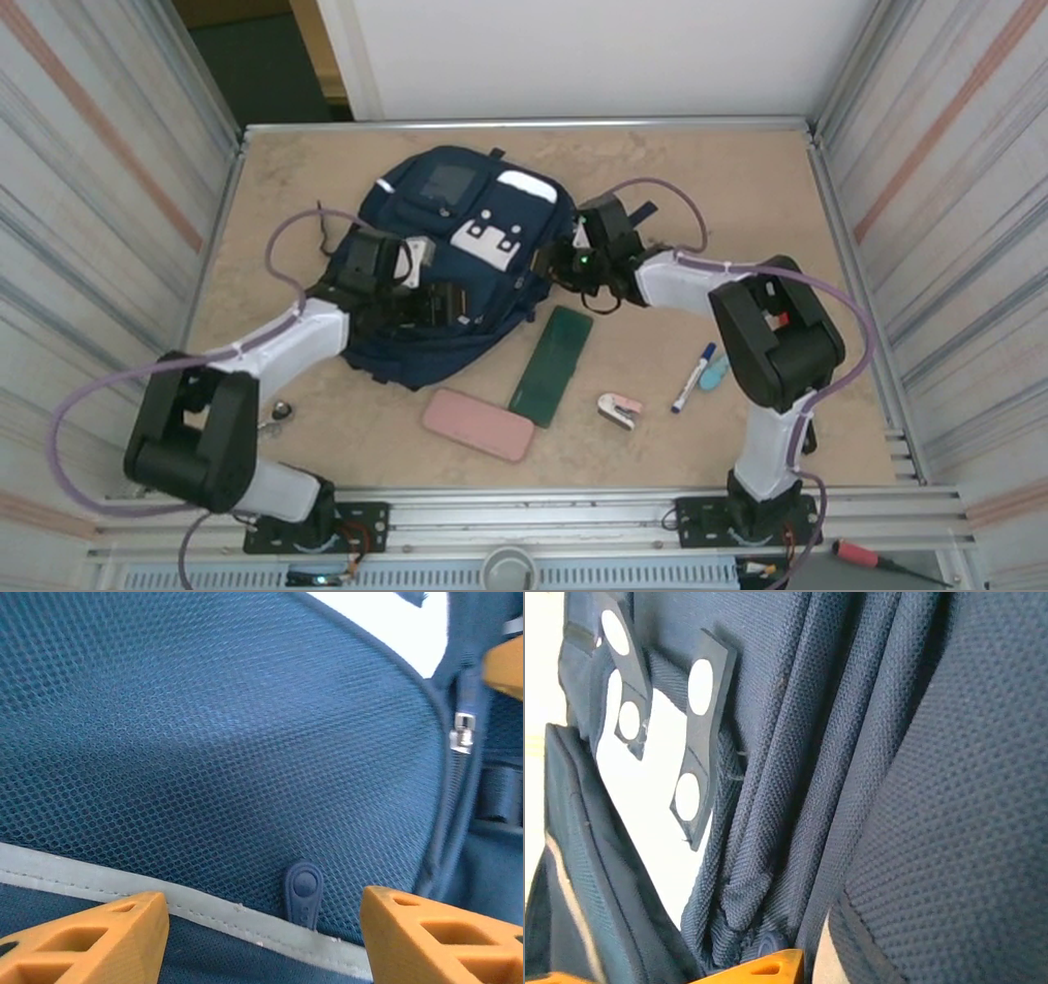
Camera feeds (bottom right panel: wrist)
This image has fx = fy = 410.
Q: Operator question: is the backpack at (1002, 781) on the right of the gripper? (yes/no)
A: yes
